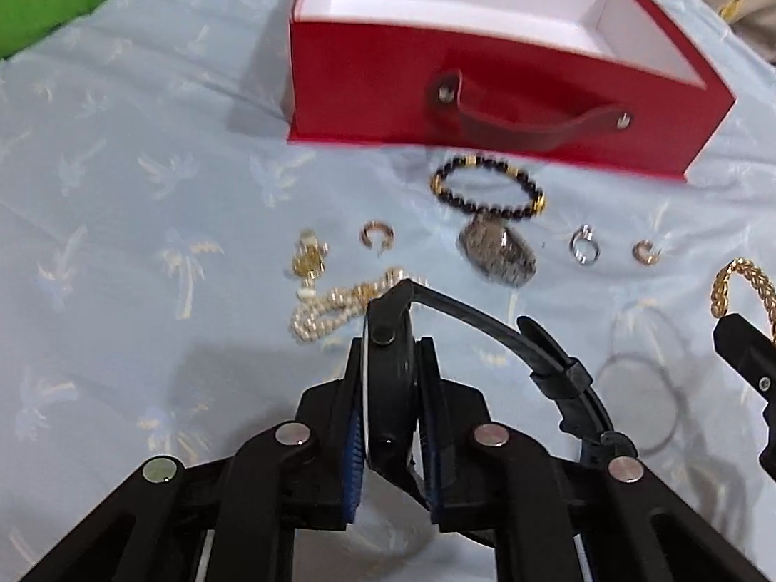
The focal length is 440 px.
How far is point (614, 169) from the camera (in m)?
0.31
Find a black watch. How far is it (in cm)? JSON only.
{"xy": [389, 378], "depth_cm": 10.1}
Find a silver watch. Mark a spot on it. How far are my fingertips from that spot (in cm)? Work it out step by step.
Where the fingertips would meet: at (390, 350), depth ≈ 13.1 cm
Silver watch: at (496, 242), depth ≈ 23.9 cm
Ahead = object depth − fingertip depth = 23.9 − 13.1 = 10.8 cm
Right of the fingertips ≈ 5.8 cm
Down from the fingertips ≈ -3.1 cm
Total distance = √(ahead² + right² + down²) = √(10.8² + 5.8² + (-3.1)²) = 12.6 cm
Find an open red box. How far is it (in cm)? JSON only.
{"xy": [498, 107], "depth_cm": 26.7}
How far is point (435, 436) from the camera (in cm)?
8.2
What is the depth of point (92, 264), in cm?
21.7
